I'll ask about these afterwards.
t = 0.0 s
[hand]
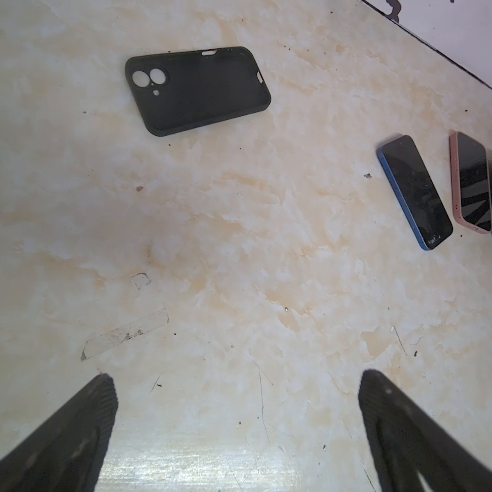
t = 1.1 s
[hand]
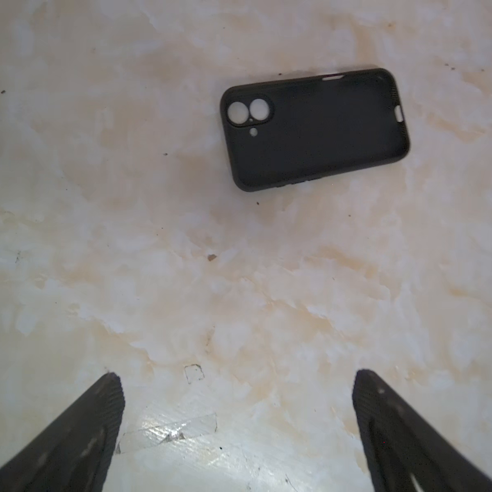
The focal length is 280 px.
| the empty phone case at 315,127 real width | 76 millimeters. |
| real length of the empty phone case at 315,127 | 153 millimeters. |
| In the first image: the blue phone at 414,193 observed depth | 374 millimeters. |
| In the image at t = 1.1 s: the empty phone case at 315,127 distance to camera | 221 millimeters. |
